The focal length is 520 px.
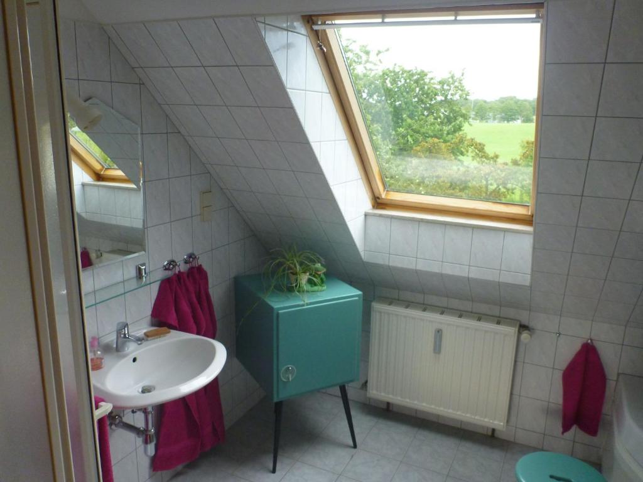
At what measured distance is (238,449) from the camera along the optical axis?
2787 mm

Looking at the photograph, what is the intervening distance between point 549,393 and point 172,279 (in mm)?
2027

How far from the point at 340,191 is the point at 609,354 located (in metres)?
1.57

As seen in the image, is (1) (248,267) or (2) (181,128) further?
(1) (248,267)

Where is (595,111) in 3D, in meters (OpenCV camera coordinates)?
(0.83, -0.39, 1.57)

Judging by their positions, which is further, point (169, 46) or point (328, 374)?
point (328, 374)

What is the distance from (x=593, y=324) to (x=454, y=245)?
0.81 metres

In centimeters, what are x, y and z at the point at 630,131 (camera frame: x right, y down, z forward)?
(94, -33, 158)

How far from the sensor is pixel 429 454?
2775 mm

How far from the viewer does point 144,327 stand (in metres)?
2.30

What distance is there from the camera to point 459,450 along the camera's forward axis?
2812 mm

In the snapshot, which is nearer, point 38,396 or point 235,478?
point 38,396

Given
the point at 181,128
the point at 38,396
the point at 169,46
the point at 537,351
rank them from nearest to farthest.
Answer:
1. the point at 38,396
2. the point at 169,46
3. the point at 181,128
4. the point at 537,351

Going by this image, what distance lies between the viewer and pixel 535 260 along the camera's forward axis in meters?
2.29

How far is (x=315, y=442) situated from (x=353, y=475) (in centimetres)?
33

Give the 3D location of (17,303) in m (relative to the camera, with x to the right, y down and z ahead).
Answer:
(-0.27, 0.06, 0.46)

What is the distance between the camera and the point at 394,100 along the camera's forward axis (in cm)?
229

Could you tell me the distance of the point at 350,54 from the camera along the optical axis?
7.05ft

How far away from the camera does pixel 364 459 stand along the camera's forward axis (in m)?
2.72

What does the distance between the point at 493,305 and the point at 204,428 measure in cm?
162

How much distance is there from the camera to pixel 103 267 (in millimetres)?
2037

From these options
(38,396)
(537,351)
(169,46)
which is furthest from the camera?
(537,351)

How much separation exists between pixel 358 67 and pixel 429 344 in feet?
5.04
